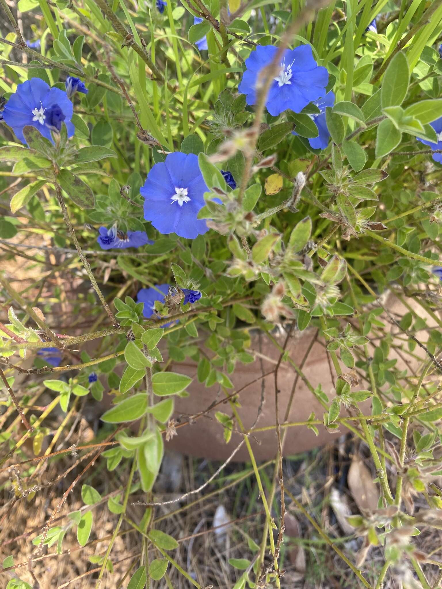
**Question:** What's the distance between the terracotta pot near (250,397) and the plant stem near (82,258)? A rough figure will do.
**Answer:** Approx. 131 millimeters.

**Question:** What's the distance between the blue flower near (287,80) and the brown dry leaf near (362,486)? A rough figure will do.
**Answer:** Approx. 261 millimeters.

**Question:** The blue flower near (287,80) width? A rough figure will do.
**Answer:** Approx. 29 millimeters.

**Question:** Depth of the terracotta pot from the viewer? A rough figure will do.
**Answer:** Approx. 285 millimeters.

**Question:** Which is further off, the plant stem near (82,258) or the brown dry leaf near (362,486)?
**Answer:** The brown dry leaf.

